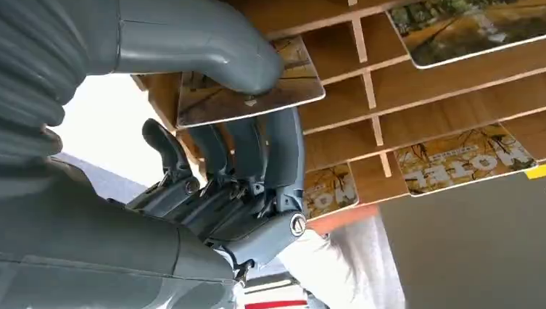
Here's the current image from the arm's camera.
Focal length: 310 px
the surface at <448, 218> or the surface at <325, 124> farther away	surface at <448, 218>
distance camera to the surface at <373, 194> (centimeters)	19.0
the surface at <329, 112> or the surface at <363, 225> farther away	surface at <363, 225>
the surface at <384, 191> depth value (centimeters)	18.8
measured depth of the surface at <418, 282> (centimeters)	27.0
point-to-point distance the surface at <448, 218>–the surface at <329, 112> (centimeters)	20.6
